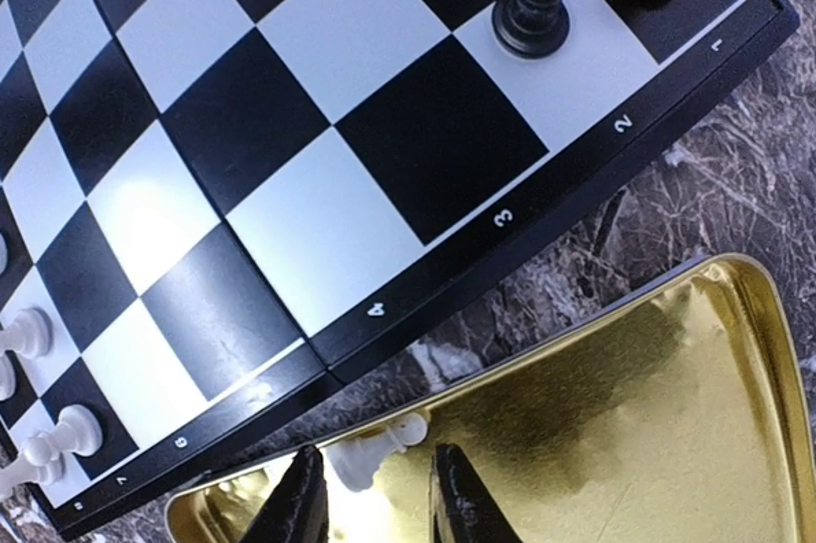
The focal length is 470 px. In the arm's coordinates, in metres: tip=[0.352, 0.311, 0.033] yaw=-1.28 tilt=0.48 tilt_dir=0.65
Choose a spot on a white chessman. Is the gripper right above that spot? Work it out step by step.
White chessman: pixel (354, 458)
Spot straight below the gripper: (385, 449)
Gap right in the picture ≈ -0.007 m
Gap up in the picture ≈ -0.001 m
Picture right, in the arm's axes = (cos(yaw), sin(yaw)) = (cos(-1.28), sin(-1.28)) = (0.287, -0.958)
Picture up, in the arm's axes = (-sin(yaw), cos(yaw)) = (0.958, 0.287)
Move = gap right * picture right + gap up * picture up = -0.007 * (0.287, -0.958) + (-0.001) * (0.958, 0.287) = (-0.003, 0.006) m
Goal = tip + move = (0.352, 0.311) + (-0.003, 0.006) = (0.349, 0.317) m
Distance to move = sqrt((-0.003)^2 + 0.006^2) = 0.007 m
Lined up (within 0.02 m)? 0.007 < 0.02, so yes
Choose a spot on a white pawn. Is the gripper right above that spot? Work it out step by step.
White pawn: pixel (25, 336)
Spot straight below the gripper: (385, 449)
Gap right in the picture ≈ -0.104 m
Gap up in the picture ≈ 0.022 m
Picture right, in the arm's axes = (cos(yaw), sin(yaw)) = (cos(-1.28), sin(-1.28)) = (0.287, -0.958)
Picture up, in the arm's axes = (-sin(yaw), cos(yaw)) = (0.958, 0.287)
Move = gap right * picture right + gap up * picture up = -0.104 * (0.287, -0.958) + 0.022 * (0.958, 0.287) = (-0.009, 0.106) m
Goal = tip + move = (0.352, 0.311) + (-0.009, 0.106) = (0.343, 0.417) m
Distance to move = sqrt((-0.009)^2 + 0.106^2) = 0.106 m
Lined up (within 0.02 m)? 0.106 >= 0.02, so no
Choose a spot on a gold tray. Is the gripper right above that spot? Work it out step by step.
Gold tray: pixel (650, 432)
Spot straight below the gripper: (385, 449)
Gap right in the picture ≈ 0.067 m
Gap up in the picture ≈ 0.000 m
Picture right, in the arm's axes = (cos(yaw), sin(yaw)) = (cos(-1.28), sin(-1.28)) = (0.287, -0.958)
Picture up, in the arm's axes = (-sin(yaw), cos(yaw)) = (0.958, 0.287)
Move = gap right * picture right + gap up * picture up = 0.067 * (0.287, -0.958) + 0.000 * (0.958, 0.287) = (0.019, -0.064) m
Goal = tip + move = (0.352, 0.311) + (0.019, -0.064) = (0.371, 0.247) m
Distance to move = sqrt(0.019^2 + (-0.064)^2) = 0.067 m
Lined up (within 0.02 m)? 0.067 >= 0.02, so no
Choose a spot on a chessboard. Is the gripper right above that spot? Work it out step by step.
Chessboard: pixel (257, 137)
Spot straight below the gripper: (385, 449)
Gap right in the picture ≈ -0.026 m
Gap up in the picture ≈ 0.073 m
Picture right, in the arm's axes = (cos(yaw), sin(yaw)) = (cos(-1.28), sin(-1.28)) = (0.287, -0.958)
Picture up, in the arm's axes = (-sin(yaw), cos(yaw)) = (0.958, 0.287)
Move = gap right * picture right + gap up * picture up = -0.026 * (0.287, -0.958) + 0.073 * (0.958, 0.287) = (0.062, 0.046) m
Goal = tip + move = (0.352, 0.311) + (0.062, 0.046) = (0.414, 0.357) m
Distance to move = sqrt(0.062^2 + 0.046^2) = 0.077 m
Lined up (within 0.02 m)? 0.077 >= 0.02, so no
